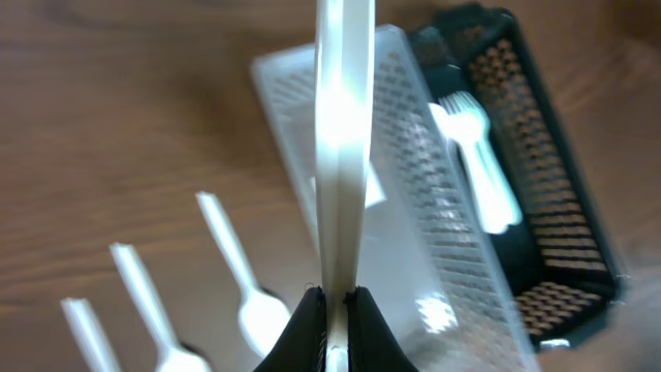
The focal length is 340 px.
- What is the depth value of pixel (206, 256)? Tell me briefly.
- Its depth is about 30.8 cm.
- How far is pixel (457, 104) away from pixel (111, 100)? Tell me briefly.
- That's roughly 35.2 cm.
- Can you tell me whether pixel (457, 104) or pixel (447, 271) is closer to the camera? Tell me briefly.
- That's pixel (447, 271).
- Guess how far pixel (378, 64) is from the lens. Tell me briefly.
- I'd estimate 29.8 cm.
- How far is pixel (308, 186) from where the picture was taken? Tell me briefly.
- 33.5 cm from the camera.
